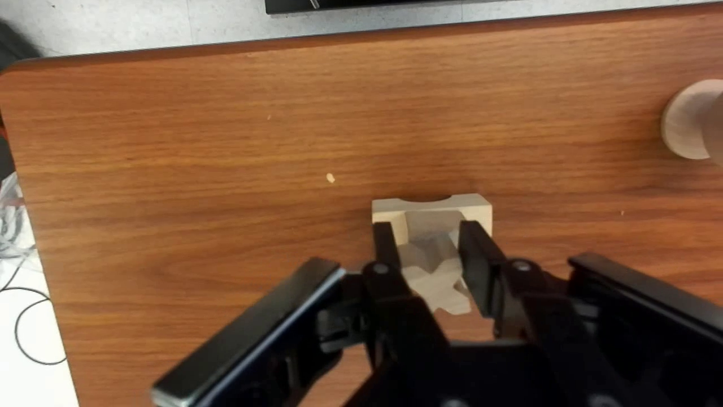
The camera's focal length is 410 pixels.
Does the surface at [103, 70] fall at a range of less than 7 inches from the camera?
no
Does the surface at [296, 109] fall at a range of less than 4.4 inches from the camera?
no
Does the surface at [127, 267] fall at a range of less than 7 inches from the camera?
no
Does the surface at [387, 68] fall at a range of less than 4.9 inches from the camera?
no
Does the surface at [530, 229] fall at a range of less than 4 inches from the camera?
no
